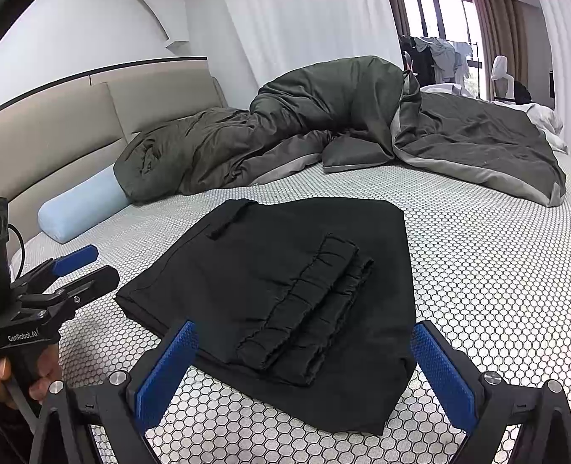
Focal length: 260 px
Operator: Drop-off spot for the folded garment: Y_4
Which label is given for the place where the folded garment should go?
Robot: Y_4
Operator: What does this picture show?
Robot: A bed with a patterned sheet, dark clothing laid out on it and a rumpled dark duvet behind, seen with gripper jaws at the edges of the view.
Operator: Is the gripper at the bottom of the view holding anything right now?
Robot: No, it looks empty.
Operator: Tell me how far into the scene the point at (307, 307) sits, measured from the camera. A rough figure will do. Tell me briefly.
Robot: Its depth is about 20 centimetres.
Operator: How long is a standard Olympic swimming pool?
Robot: 50 metres
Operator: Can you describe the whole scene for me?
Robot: A dark piece of fabric lies partly folded on a bed covered with a white sheet that has a fine dark pattern. Behind it are a bunched-up dark grey duvet, a light blue pillow or cushion and a padded beige headboard. In the background there are pale walls, curtains, hanging clothes and a white chair near a bright window.
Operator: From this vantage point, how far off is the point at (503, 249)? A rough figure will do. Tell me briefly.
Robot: The camera is 24 centimetres from the point at (503, 249).
